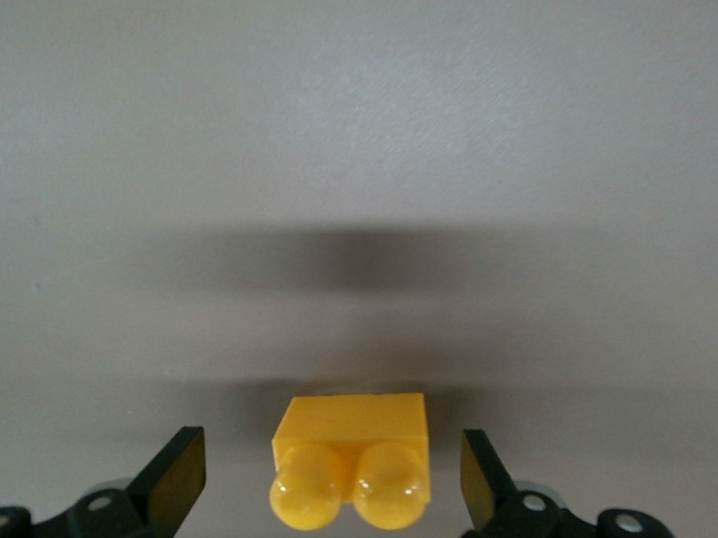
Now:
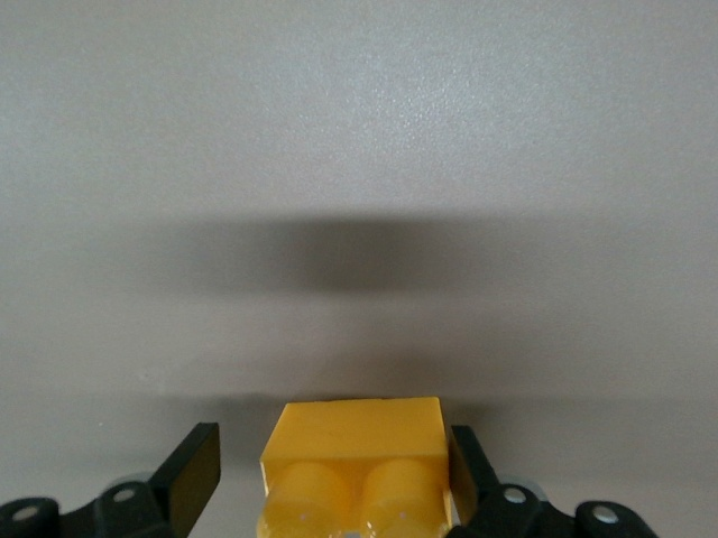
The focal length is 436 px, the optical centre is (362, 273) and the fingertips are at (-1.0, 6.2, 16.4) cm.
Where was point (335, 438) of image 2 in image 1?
[334, 424]
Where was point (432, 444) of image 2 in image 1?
[416, 430]
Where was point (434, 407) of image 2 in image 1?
[419, 401]
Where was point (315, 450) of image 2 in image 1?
[318, 433]
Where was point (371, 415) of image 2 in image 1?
[366, 406]
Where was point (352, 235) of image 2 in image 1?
[357, 242]
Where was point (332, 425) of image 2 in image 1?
[332, 414]
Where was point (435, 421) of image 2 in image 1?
[419, 412]
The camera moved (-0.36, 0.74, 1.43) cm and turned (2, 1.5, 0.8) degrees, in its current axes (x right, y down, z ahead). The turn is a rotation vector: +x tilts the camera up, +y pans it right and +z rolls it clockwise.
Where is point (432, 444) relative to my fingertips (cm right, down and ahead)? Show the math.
Match in image 1: (416, 430)
Lens distortion: small, but there's too little parallax to triangulate reliably
Depth ≈ 14.4 cm
Right of the camera = (x − centre x) × depth ÷ focal length = (432 − 362) × 14.4 ÷ 436 = 2.3 cm
Down from the camera = (y − centre y) × depth ÷ focal length = (444 − 273) × 14.4 ÷ 436 = 5.6 cm
Offset = (right, down, depth) − fingertips = (2.3, 5.6, 14.4) − (-1.0, 6.2, 16.4) = (3.3, -0.6, -2.0) cm
If I closed now, would that point be between the fingertips? maybe
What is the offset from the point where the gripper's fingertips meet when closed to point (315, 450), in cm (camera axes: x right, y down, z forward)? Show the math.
Match in image 1: (318, 433)
Lens distortion: small
Without the rotation = (318, 433) rotated by (-2, -1.5, -0.8) degrees = (308, 452)
Shift in x = 308 − 315 = -7 px, too small to triangulate
Depth ≈ 14.6 cm
Right of the camera = (x − centre x) × depth ÷ focal length = (315 − 362) × 14.6 ÷ 436 = -1.6 cm
Down from the camera = (y − centre y) × depth ÷ focal length = (450 − 273) × 14.6 ÷ 436 = 5.9 cm
Offset = (right, down, depth) − fingertips = (-1.6, 5.9, 14.6) − (-1.0, 6.2, 16.4) = (-0.6, -0.3, -1.8) cm
If I closed now, would that point be between the fingertips? yes
